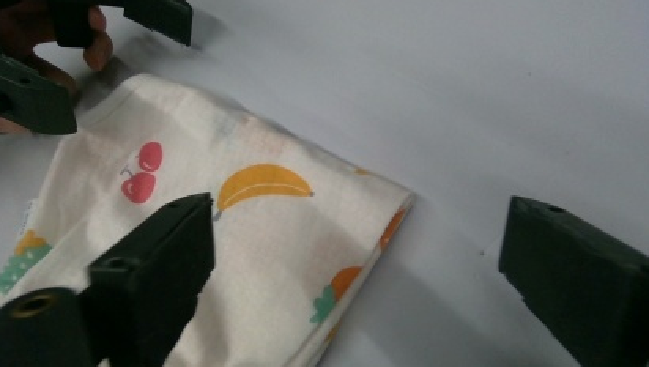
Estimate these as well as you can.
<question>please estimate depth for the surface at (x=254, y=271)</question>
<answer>0.133 metres.</answer>
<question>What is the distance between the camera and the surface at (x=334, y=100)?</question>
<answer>0.162 metres.</answer>
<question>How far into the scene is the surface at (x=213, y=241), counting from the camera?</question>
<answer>0.089 metres.</answer>
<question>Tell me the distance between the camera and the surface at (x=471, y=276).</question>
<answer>0.113 metres.</answer>
